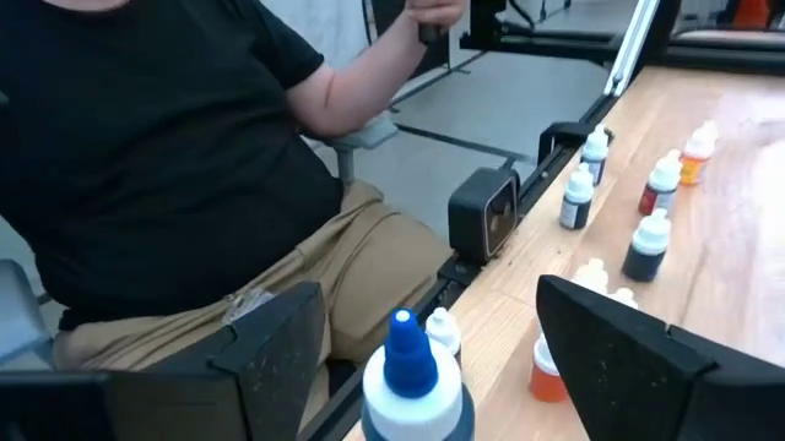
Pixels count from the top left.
the blue-capped bottle near (x=412, y=382) distance to camera	10cm
